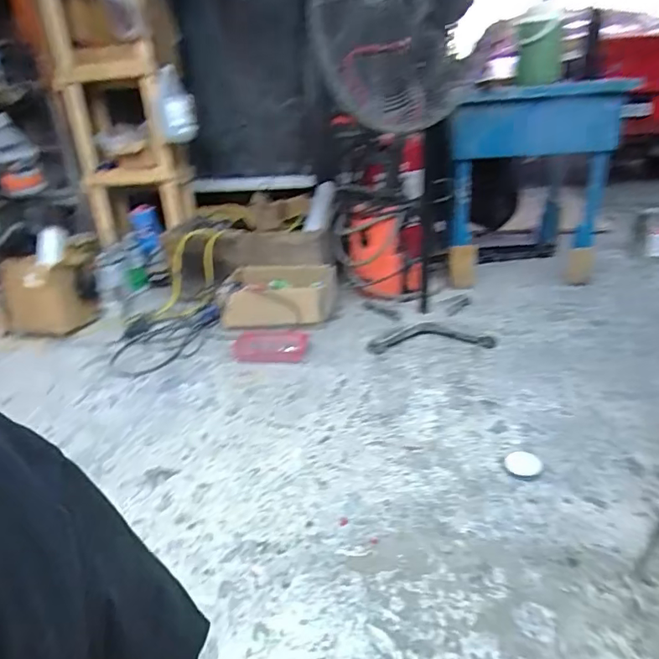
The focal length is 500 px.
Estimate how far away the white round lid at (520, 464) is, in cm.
108.6
